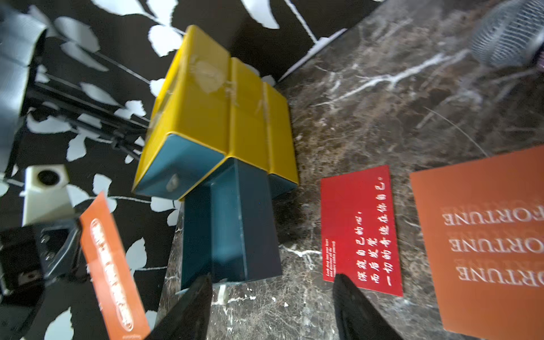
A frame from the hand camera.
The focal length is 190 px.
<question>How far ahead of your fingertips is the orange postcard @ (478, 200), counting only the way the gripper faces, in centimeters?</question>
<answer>roughly 8.9 centimeters</answer>
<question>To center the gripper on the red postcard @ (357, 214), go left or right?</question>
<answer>right</answer>
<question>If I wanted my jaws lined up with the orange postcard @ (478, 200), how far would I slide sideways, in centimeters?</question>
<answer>right by 19.6 centimeters</answer>
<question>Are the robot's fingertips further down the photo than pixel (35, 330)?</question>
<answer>no</answer>
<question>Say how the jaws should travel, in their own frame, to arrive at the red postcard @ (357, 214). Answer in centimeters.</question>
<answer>right by 11.9 centimeters, down by 7.1 centimeters and forward by 14.6 centimeters</answer>
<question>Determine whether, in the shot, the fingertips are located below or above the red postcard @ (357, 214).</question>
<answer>below</answer>
